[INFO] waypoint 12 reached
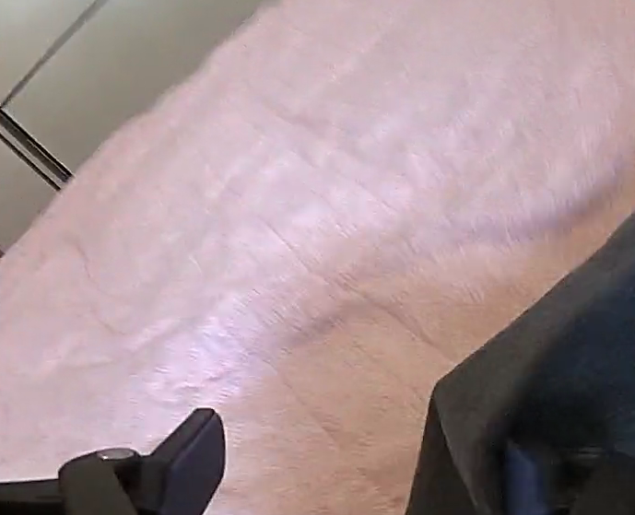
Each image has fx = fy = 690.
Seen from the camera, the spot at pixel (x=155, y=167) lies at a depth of 83.9cm.
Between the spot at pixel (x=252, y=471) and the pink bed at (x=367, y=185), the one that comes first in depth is the spot at pixel (x=252, y=471).
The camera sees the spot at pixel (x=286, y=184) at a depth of 57.4cm.
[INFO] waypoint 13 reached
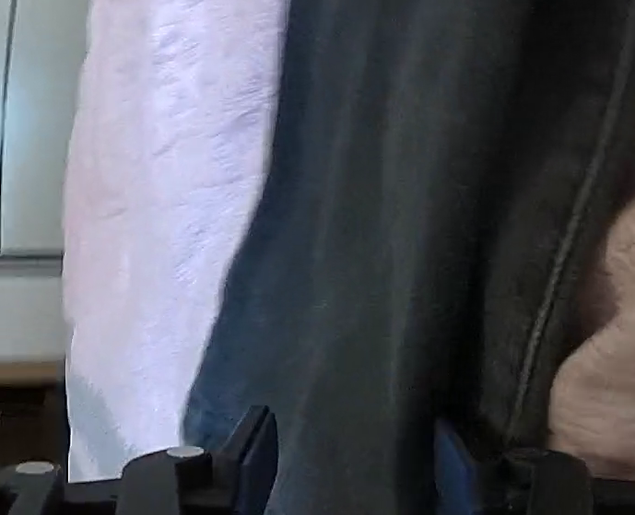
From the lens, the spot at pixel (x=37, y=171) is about 173.8cm away.
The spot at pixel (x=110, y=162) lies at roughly 68.8cm from the camera.
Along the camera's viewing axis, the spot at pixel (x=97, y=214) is 74.0cm out.
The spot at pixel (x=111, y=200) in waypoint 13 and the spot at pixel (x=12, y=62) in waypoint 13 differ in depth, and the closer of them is the spot at pixel (x=111, y=200) in waypoint 13.
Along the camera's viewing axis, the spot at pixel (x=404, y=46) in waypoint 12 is 62.2cm out.
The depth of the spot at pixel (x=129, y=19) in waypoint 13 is 66.9cm.
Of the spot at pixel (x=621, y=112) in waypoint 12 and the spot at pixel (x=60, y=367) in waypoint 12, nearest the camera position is the spot at pixel (x=621, y=112) in waypoint 12.
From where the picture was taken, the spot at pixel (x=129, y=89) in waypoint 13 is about 60.7cm away.
